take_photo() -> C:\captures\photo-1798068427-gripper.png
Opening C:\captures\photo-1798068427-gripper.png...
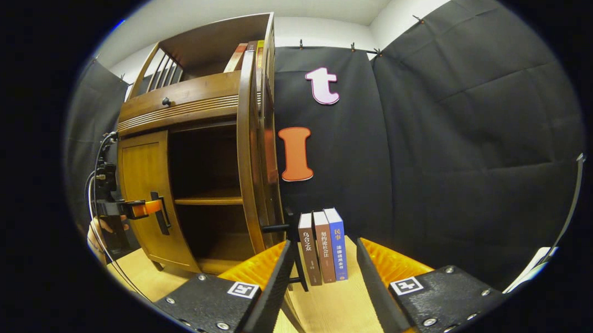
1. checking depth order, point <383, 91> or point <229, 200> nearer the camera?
Point <229, 200>.
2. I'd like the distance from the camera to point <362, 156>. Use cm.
About 93.4 centimetres.
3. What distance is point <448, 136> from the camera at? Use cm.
About 52.1 centimetres.
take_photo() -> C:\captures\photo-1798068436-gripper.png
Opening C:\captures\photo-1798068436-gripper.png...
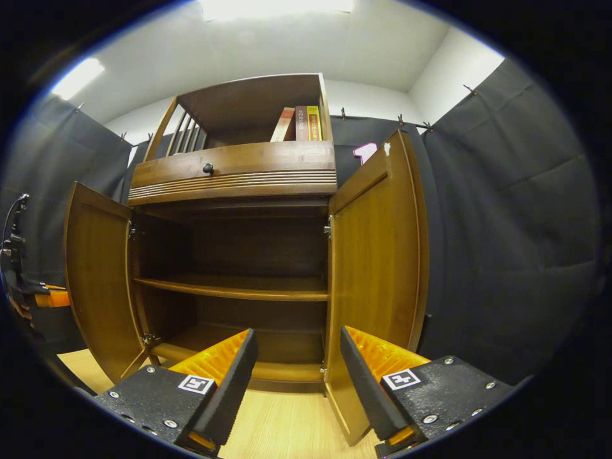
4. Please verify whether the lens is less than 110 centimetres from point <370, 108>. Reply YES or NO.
NO.
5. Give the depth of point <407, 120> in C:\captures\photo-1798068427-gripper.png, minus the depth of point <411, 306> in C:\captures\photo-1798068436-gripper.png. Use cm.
63.5 centimetres.
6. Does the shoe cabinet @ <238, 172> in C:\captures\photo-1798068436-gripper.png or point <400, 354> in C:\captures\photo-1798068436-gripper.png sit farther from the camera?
The shoe cabinet @ <238, 172> in C:\captures\photo-1798068436-gripper.png.
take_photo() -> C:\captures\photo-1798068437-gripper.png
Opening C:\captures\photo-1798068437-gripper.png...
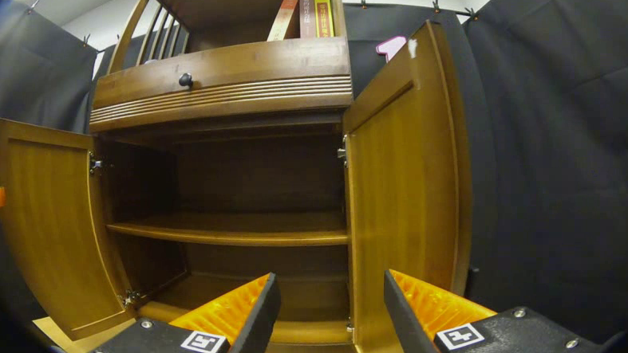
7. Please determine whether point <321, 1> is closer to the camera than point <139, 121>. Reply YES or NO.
NO.
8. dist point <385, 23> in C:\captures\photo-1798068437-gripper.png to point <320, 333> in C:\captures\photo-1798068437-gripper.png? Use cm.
About 130.6 centimetres.
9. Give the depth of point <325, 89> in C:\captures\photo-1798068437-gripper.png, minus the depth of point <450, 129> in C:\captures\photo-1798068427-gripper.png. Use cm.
-12.9 centimetres.
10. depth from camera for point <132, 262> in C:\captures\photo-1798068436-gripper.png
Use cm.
About 41.4 centimetres.
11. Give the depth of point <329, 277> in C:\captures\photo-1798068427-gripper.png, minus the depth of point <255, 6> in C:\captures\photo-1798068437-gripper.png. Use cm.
-25.0 centimetres.
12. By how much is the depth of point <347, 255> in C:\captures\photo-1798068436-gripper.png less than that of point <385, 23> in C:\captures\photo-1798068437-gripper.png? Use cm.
61.8 centimetres.
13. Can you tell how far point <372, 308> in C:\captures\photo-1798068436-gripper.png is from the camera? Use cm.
About 20.4 centimetres.
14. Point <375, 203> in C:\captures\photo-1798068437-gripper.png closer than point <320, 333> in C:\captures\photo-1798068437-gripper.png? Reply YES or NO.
YES.
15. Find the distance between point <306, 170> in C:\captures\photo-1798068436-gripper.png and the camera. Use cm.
About 41.7 centimetres.
